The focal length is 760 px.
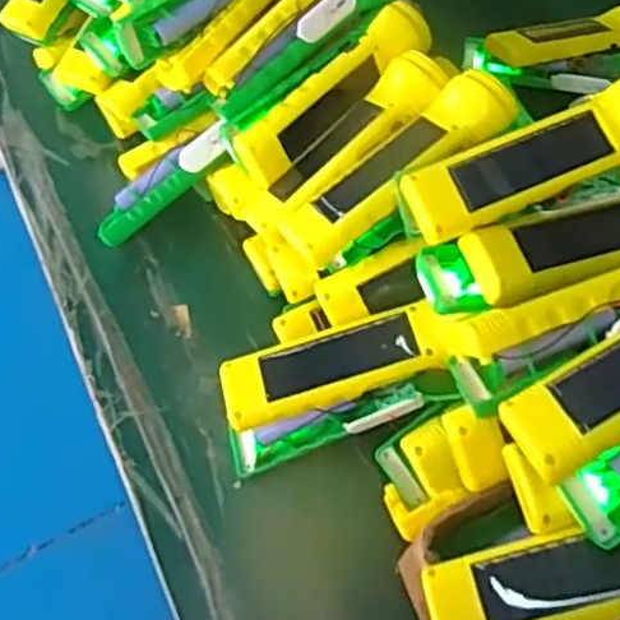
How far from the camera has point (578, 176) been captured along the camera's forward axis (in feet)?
1.396

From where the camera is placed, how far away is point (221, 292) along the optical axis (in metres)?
0.569

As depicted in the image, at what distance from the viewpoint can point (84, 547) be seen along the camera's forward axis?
4.066 feet

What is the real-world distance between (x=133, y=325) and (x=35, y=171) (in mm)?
165

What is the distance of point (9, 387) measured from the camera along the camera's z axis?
1.445 meters

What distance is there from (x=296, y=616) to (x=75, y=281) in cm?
29.0

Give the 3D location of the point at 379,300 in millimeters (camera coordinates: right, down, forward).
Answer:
(44, -9, 499)

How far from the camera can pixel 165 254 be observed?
0.582m

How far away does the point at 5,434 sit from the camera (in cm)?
142.7

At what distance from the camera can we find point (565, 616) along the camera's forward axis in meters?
0.385

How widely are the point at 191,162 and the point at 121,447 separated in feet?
0.645

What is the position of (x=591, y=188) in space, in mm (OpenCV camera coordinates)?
(164, -72, 441)

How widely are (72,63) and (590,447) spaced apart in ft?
1.521

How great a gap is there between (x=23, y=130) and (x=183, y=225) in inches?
6.57

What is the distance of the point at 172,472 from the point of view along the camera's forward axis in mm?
526

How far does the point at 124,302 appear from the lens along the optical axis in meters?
0.567

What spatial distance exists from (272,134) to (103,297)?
179 mm

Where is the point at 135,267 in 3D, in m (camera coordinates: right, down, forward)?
(-0.131, -0.035, 0.579)
